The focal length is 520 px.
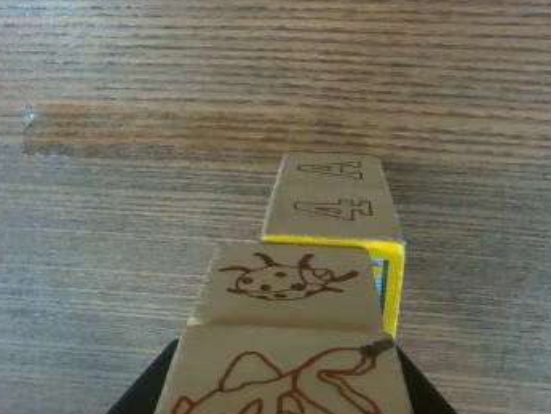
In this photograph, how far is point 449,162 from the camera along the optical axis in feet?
0.517

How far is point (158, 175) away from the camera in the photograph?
0.170 m

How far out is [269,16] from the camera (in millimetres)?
146

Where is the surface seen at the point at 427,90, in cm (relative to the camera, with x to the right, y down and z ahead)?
(4.5, -3.4, 15.0)

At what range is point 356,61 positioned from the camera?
149 mm

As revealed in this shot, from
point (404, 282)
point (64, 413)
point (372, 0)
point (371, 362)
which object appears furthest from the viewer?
point (64, 413)

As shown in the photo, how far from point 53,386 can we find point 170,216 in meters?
0.093

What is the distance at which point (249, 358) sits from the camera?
0.240ft

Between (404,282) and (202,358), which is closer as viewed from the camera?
(202,358)

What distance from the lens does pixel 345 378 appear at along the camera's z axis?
0.069 meters

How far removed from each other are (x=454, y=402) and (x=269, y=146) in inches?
4.63

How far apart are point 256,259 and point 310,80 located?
72 mm

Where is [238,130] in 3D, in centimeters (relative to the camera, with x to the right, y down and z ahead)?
(-1.1, -2.4, 16.1)

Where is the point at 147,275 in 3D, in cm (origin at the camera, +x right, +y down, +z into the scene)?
(-4.5, 2.4, 18.5)

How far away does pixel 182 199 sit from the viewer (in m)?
0.172

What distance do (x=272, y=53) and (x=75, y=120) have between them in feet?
0.220

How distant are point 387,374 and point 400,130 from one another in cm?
9.9

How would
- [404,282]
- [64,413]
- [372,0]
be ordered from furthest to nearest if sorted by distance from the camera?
[64,413] → [404,282] → [372,0]

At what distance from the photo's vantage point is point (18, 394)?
0.215 meters

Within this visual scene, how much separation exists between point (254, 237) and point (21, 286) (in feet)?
0.296

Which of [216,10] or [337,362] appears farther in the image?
[216,10]

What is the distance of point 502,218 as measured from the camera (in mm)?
163

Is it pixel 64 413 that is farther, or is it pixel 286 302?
pixel 64 413
